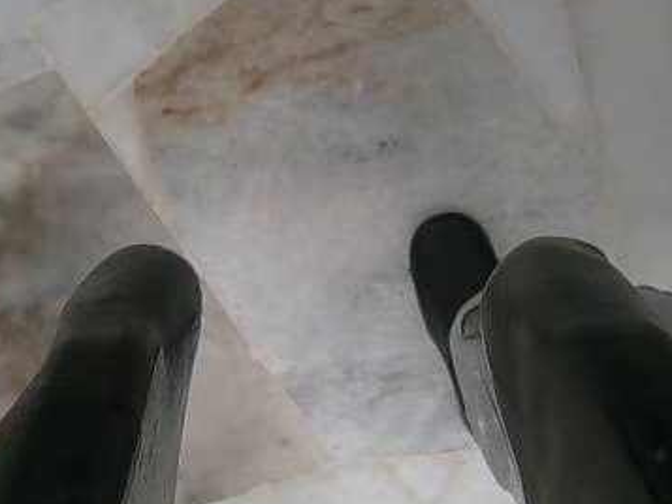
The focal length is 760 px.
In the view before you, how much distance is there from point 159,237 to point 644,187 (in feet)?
1.32

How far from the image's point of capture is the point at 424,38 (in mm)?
619

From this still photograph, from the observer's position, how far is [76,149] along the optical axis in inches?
25.84

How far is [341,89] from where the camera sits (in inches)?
24.78

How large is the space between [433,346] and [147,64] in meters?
0.34

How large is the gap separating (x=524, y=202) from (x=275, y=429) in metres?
0.29

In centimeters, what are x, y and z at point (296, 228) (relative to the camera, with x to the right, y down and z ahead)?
(-3.4, -2.0, 64.4)

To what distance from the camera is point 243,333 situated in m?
0.66

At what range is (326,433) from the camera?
2.158 ft

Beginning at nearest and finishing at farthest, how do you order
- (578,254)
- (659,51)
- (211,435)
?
(578,254) → (659,51) → (211,435)

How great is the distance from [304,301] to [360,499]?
18.1 cm

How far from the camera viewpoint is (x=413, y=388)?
0.65 m

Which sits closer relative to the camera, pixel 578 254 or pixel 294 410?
pixel 578 254

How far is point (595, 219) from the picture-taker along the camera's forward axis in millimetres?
618

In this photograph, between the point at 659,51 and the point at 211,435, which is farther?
the point at 211,435

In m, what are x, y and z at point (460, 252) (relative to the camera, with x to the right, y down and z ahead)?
(0.097, 0.001, 0.601)

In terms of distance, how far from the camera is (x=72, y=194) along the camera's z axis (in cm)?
66.1

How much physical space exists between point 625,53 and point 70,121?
46.6 cm

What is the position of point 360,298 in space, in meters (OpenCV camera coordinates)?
(0.020, 0.040, 0.644)

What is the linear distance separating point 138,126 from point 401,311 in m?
0.28

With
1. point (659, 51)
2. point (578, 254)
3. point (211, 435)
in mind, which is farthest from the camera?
point (211, 435)

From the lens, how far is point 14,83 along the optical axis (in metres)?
0.66
